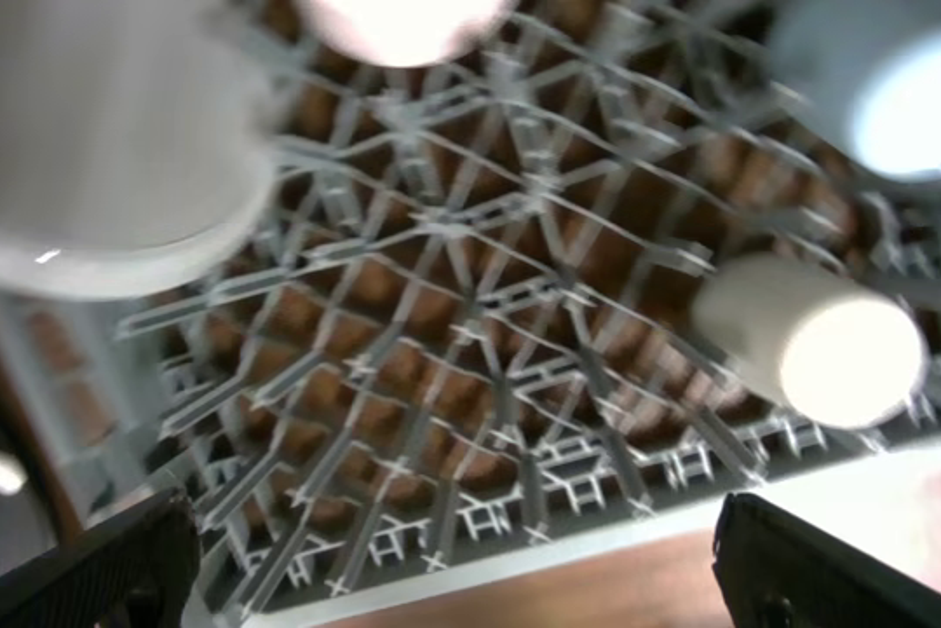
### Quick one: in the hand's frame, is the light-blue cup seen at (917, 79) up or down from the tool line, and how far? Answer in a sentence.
The gripper's vertical error to the light-blue cup seen at (917, 79), expressed in its own frame, is 6.4 centimetres up.

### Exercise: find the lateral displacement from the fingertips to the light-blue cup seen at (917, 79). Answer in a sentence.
The left-right offset of the light-blue cup seen at (917, 79) with respect to the end effector is 16.7 centimetres right.

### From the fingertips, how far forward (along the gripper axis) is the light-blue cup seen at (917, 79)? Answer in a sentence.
The forward distance from the fingertips along the approach axis to the light-blue cup seen at (917, 79) is 15.1 centimetres.

